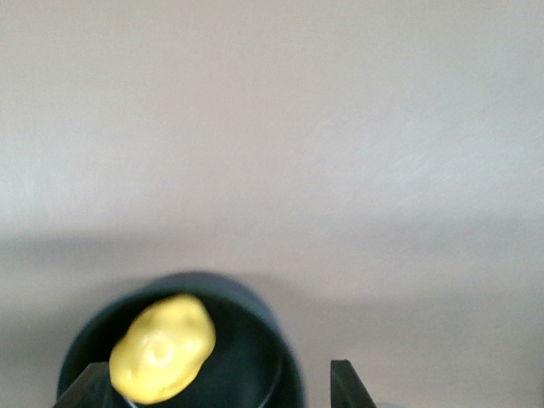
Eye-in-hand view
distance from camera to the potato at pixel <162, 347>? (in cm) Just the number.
26.8
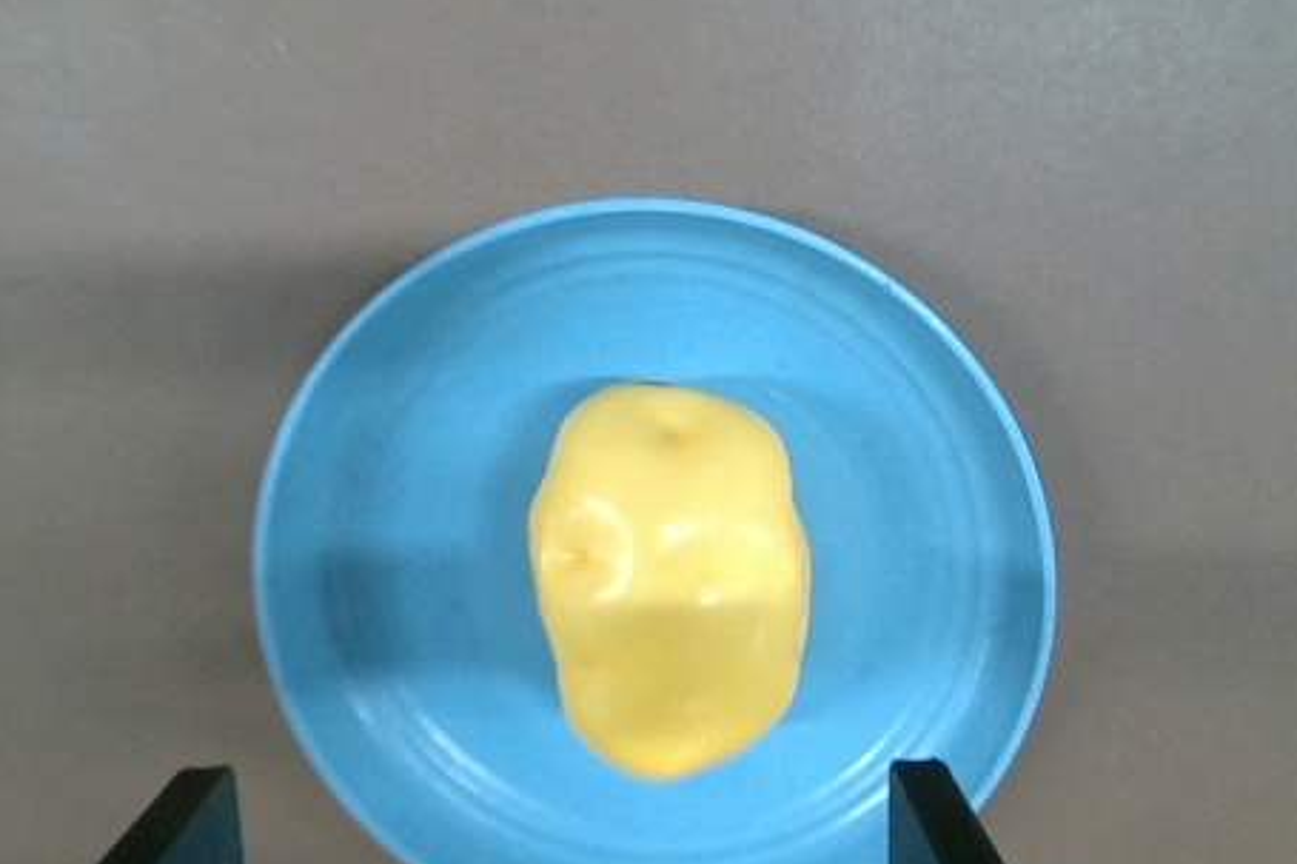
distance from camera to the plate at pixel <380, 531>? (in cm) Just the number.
29.0
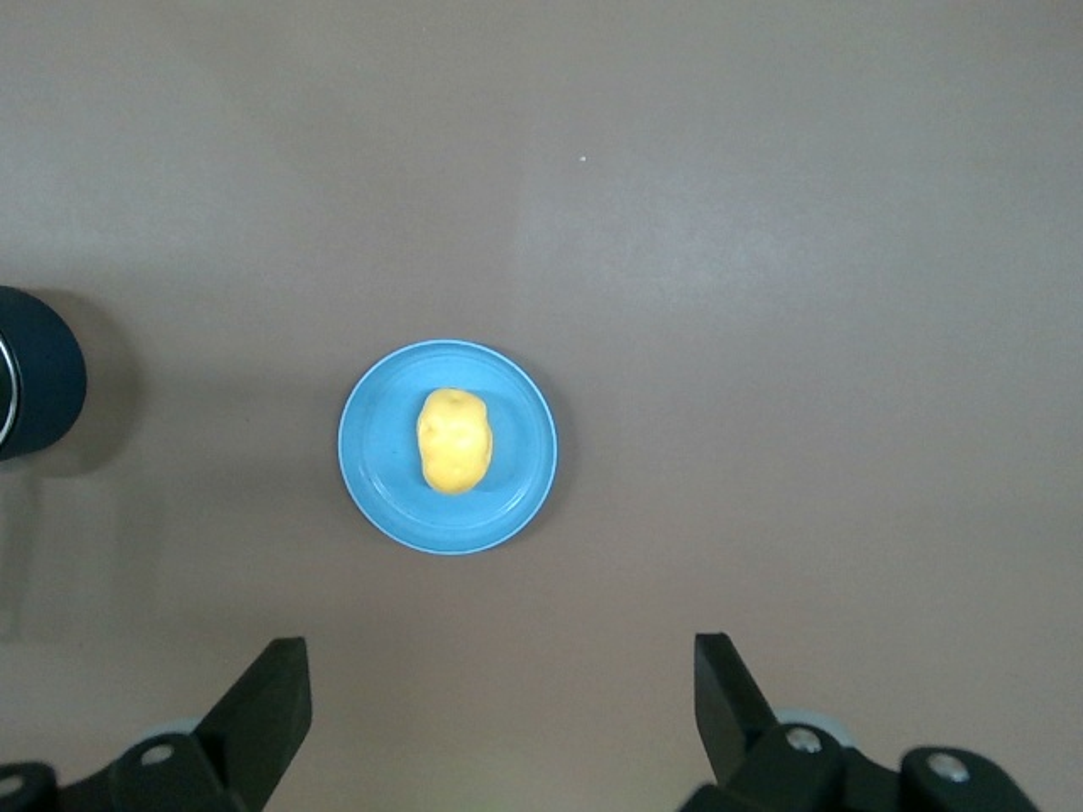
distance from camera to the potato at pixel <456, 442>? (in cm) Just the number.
55.4
